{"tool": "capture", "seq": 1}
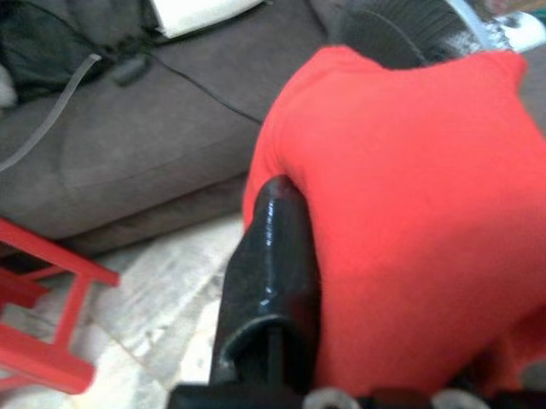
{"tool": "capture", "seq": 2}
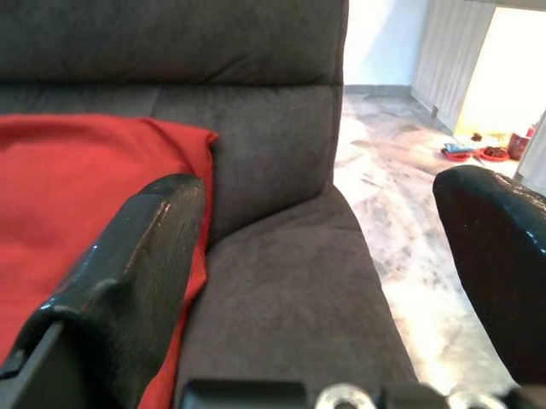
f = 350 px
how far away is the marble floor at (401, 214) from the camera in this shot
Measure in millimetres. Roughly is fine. about 1482 mm
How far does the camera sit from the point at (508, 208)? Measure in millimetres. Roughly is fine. about 71 mm
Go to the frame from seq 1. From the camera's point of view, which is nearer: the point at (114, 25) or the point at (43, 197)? the point at (43, 197)
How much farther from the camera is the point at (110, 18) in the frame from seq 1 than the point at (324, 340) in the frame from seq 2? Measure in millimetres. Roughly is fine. 621 mm
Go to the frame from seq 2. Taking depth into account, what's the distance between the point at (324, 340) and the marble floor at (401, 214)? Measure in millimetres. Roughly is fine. about 1263 mm
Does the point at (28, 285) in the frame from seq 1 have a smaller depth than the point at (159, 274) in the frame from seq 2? no
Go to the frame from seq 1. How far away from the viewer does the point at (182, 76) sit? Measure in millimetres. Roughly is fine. about 713 mm
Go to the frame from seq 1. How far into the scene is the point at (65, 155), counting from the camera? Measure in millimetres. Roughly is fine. about 780 mm
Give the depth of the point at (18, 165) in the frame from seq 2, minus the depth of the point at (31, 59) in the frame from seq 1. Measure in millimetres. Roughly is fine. -509 mm
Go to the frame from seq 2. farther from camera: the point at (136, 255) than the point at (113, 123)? no
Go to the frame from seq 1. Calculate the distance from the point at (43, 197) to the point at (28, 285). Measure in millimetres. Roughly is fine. about 391 mm
